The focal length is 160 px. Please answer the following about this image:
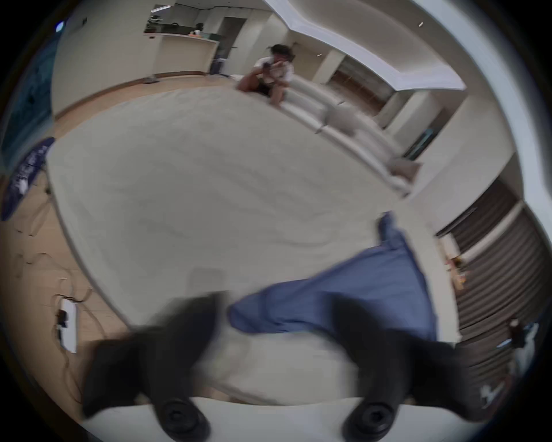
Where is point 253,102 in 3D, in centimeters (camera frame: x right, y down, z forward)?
(-11.6, -60.2, 68.0)

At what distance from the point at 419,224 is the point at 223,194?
3.982 feet

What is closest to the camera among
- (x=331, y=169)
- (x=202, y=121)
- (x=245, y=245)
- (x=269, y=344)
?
(x=269, y=344)

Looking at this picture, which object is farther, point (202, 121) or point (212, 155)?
point (202, 121)

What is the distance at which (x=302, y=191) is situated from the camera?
38.4 centimetres

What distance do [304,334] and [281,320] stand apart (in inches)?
2.19

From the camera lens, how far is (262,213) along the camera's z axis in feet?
0.961

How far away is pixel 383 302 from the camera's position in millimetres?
238

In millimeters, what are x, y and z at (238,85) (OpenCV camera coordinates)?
(-438, -1599, 1445)

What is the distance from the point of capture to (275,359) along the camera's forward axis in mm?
169

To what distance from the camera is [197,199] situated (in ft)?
0.826

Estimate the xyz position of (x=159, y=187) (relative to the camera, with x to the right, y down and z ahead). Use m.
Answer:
(-0.199, -0.059, 0.230)

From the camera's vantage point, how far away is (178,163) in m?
0.273

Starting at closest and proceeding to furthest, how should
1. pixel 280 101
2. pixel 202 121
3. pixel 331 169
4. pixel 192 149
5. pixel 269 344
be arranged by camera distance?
pixel 269 344 → pixel 192 149 → pixel 202 121 → pixel 331 169 → pixel 280 101

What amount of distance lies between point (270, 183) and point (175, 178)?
197 millimetres

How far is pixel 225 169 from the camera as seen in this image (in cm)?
31.6

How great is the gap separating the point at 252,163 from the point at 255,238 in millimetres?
194

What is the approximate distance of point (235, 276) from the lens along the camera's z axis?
21.3 cm

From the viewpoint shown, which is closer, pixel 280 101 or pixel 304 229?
pixel 304 229

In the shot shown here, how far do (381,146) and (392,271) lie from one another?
2.302 m

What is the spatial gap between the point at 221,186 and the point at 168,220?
11.5 cm

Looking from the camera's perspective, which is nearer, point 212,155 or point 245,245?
point 245,245

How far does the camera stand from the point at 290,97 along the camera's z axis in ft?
6.089
